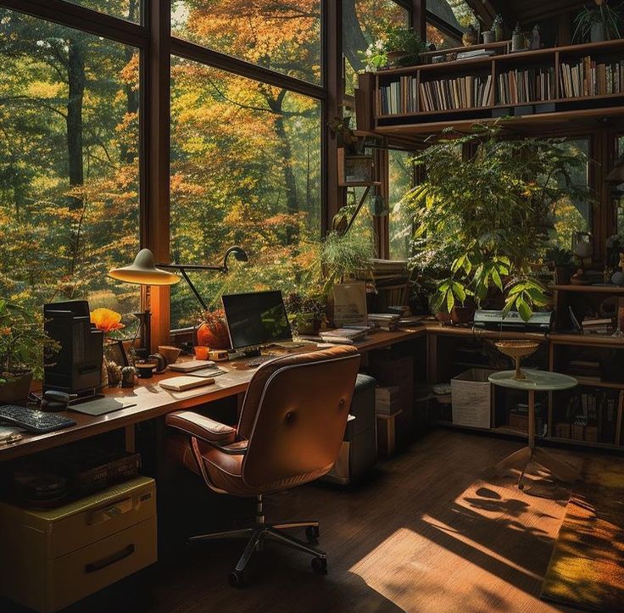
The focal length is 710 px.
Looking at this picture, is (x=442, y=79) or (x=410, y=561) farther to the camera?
(x=442, y=79)

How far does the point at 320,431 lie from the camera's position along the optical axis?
295cm

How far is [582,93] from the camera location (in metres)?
4.75

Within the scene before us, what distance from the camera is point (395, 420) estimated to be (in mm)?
4941

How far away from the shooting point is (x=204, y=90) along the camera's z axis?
4.14m

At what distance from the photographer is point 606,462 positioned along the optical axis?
4.53 meters

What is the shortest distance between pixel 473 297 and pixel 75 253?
3.13 metres

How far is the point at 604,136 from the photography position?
17.7 ft

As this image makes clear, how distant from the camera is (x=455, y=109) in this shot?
5.15 m

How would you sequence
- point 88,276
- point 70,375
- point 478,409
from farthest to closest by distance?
1. point 478,409
2. point 88,276
3. point 70,375

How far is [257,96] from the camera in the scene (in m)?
4.55

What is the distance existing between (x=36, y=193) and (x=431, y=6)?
4.77 meters

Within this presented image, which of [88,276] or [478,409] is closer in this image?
[88,276]

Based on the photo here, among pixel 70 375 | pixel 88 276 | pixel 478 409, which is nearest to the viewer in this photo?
pixel 70 375

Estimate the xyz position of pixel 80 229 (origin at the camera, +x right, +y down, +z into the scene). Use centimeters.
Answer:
(-109, -36, 336)

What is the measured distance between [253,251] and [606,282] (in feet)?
8.50

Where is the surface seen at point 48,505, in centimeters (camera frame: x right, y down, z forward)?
(-92, 70, 250)

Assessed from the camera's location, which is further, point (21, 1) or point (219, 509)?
point (219, 509)

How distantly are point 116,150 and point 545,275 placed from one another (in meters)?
3.28

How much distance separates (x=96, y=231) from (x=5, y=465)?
3.80ft

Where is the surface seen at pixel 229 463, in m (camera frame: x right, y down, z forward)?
(-0.33, 0.63, 2.86)

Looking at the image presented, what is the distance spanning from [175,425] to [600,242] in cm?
383

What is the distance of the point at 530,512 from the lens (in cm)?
374
